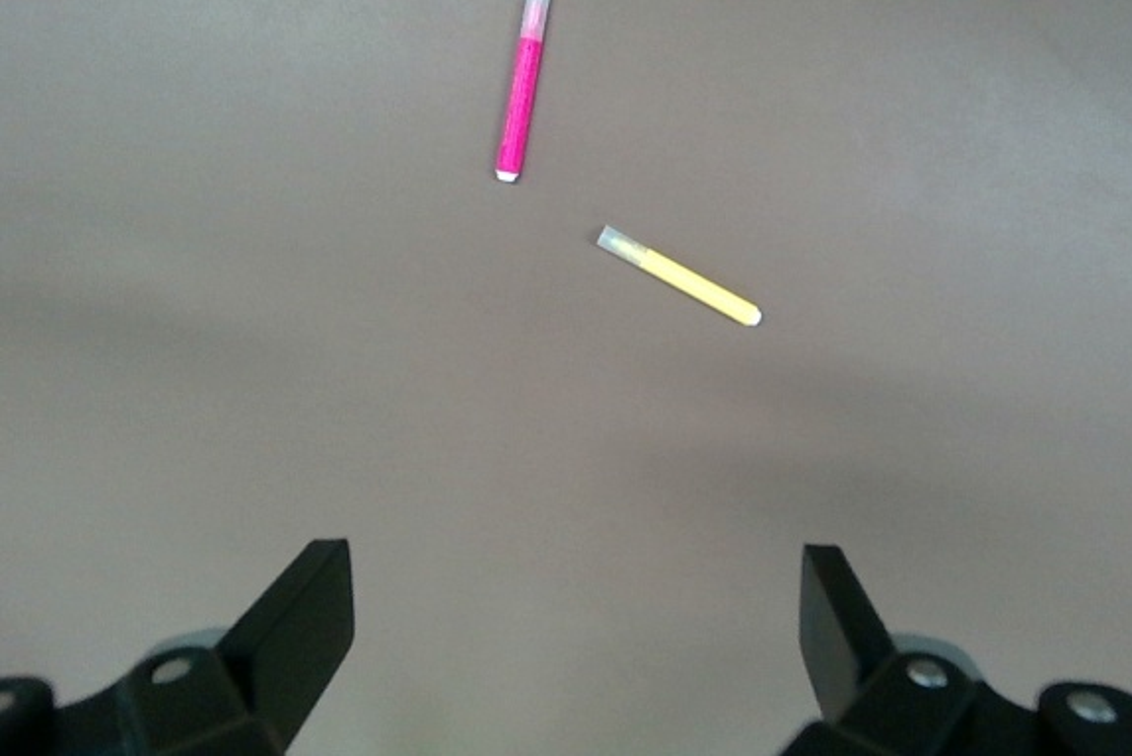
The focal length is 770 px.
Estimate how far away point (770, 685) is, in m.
0.629
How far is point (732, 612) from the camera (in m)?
0.615
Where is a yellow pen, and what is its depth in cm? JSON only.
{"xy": [620, 243], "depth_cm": 55.4}
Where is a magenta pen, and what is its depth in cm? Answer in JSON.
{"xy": [509, 154], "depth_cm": 53.3}
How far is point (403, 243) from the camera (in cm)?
54.7
